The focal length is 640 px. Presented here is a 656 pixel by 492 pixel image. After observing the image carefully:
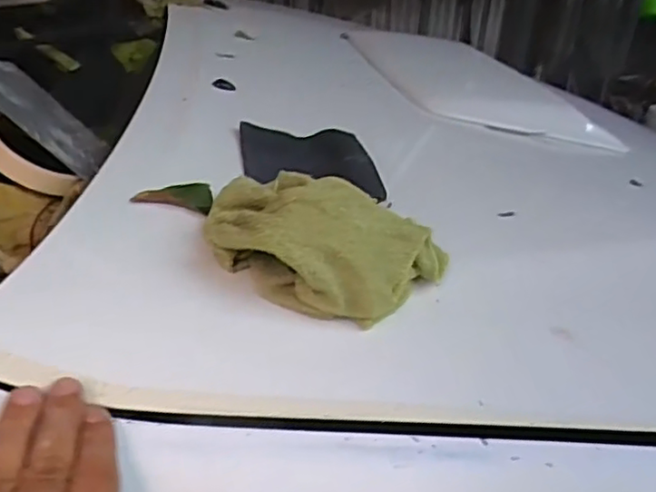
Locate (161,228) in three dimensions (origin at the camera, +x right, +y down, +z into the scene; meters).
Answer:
(-0.111, -0.012, 0.429)

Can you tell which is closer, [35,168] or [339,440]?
[339,440]

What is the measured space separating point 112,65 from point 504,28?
87.17 inches

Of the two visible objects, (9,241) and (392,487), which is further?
(9,241)

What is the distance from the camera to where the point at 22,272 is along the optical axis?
35.7cm

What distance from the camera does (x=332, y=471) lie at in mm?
323

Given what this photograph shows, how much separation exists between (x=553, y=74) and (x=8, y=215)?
2.494m

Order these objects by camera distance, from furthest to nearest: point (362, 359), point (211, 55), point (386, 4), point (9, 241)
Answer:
point (386, 4) > point (362, 359) > point (211, 55) > point (9, 241)

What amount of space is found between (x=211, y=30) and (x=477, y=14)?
5.756ft

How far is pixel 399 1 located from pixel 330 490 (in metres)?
2.244

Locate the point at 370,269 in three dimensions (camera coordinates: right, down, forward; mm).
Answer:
(26, 14, 391)

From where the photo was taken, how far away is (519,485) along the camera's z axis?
356 mm

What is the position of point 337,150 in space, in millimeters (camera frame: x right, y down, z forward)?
(8, -87, 582)

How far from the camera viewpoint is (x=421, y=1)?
2.323m

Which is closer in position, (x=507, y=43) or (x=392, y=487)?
(x=392, y=487)

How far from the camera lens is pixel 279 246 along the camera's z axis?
0.373m

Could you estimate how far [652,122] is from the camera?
2638 millimetres

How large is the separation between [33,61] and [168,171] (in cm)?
29.6

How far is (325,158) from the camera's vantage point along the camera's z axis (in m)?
0.568

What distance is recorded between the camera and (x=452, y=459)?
34.7 centimetres

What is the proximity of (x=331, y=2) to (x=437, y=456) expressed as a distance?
2199mm

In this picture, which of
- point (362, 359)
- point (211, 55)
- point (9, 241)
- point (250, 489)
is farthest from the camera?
point (362, 359)

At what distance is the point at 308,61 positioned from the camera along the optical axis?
884 millimetres
